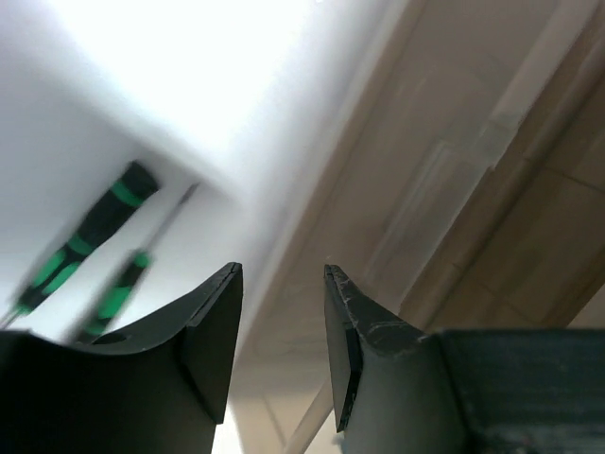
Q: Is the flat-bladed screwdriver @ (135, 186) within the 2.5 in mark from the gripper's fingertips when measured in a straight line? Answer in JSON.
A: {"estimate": false}
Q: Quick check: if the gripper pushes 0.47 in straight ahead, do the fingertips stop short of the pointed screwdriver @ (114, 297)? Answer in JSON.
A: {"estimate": true}
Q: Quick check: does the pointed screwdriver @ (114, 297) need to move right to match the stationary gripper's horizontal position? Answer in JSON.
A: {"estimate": true}
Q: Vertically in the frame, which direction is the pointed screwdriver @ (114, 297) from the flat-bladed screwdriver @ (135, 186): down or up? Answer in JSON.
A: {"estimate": "down"}
